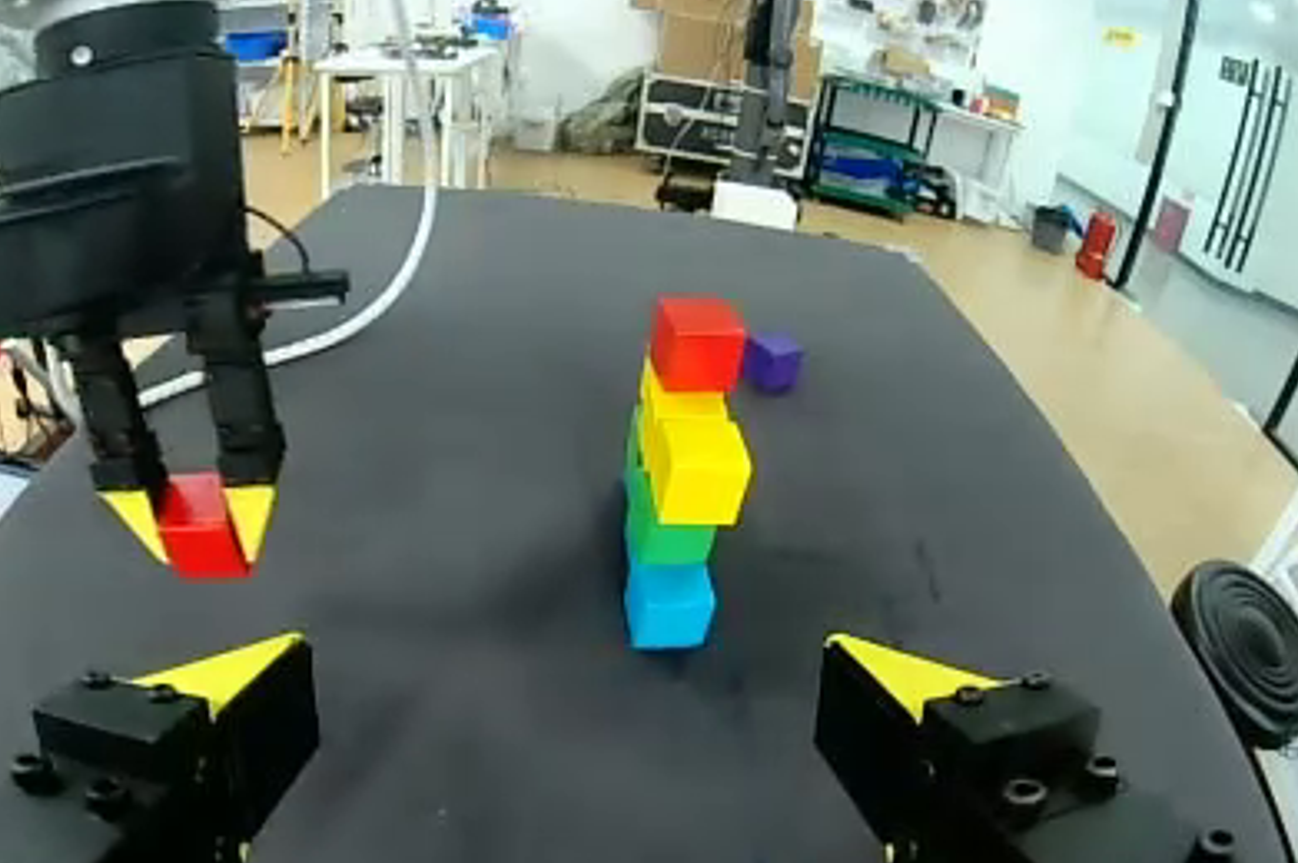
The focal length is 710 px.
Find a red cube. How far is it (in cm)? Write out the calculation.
Position in the image: (698, 340)
Edge pixels: (698, 300), (698, 390)
Size in the image = 390 - 300 = 90 px
Actual size: about 3.7 cm
Depth = focal length * actual size / size in the image = 710 * 3.7 / 90 = 29.2 cm
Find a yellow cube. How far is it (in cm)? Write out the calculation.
Position in the image: (698, 472)
Edge pixels: (695, 421), (700, 523)
Size in the image = sqrt((700 - 695)^2 + (523 - 421)^2) = 102 px
Actual size: about 3.9 cm
Depth = focal length * actual size / size in the image = 710 * 3.9 / 102 = 27.1 cm
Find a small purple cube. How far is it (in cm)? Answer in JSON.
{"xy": [775, 356], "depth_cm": 45.9}
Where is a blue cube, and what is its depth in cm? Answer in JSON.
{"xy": [672, 605], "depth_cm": 27.2}
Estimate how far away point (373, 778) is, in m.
0.216
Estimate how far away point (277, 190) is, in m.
3.030
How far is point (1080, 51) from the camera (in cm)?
365.1
